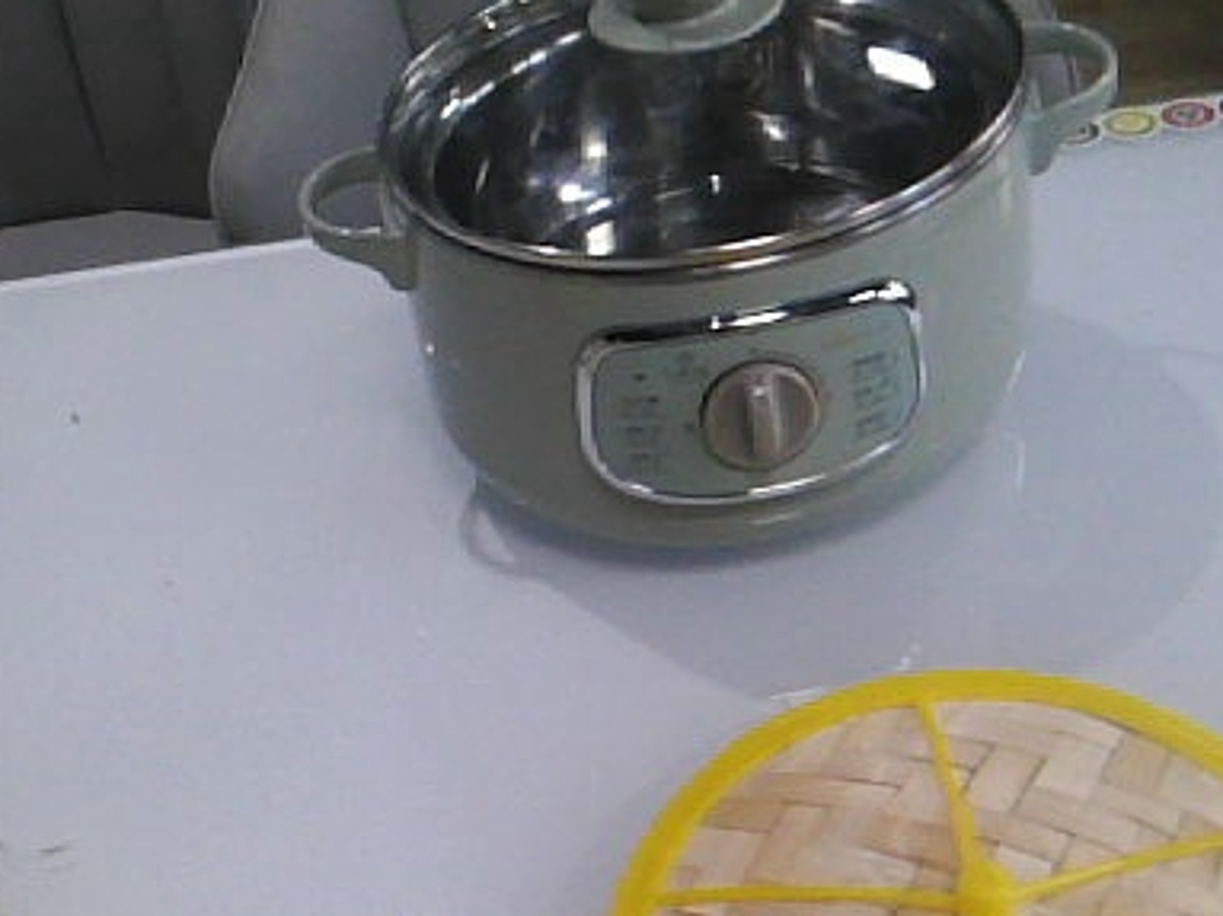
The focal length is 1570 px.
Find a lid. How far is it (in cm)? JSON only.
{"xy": [886, 81], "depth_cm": 58.5}
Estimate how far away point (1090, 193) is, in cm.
75.7
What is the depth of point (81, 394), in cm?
76.0
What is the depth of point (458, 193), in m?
0.577
